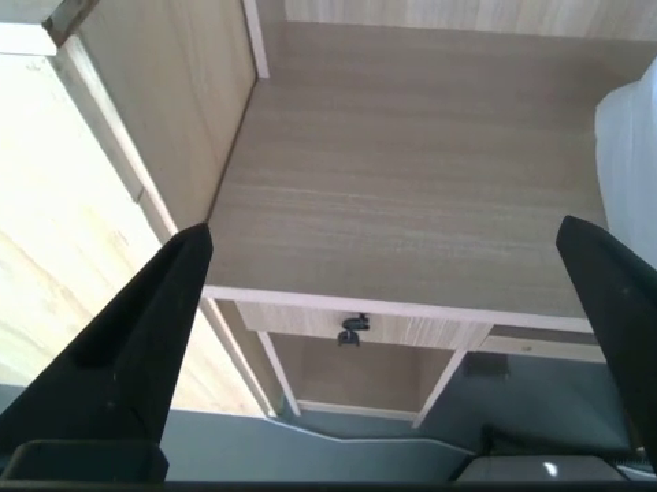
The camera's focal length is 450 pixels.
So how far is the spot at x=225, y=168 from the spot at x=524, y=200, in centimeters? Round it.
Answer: 34 centimeters.
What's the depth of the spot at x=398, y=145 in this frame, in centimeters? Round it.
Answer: 55 centimeters.
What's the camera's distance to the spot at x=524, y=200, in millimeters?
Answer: 501 millimeters.
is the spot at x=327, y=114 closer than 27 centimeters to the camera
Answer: No.
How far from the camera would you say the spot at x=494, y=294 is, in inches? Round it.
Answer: 17 inches.
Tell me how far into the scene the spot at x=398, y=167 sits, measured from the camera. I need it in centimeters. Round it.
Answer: 53 centimeters.
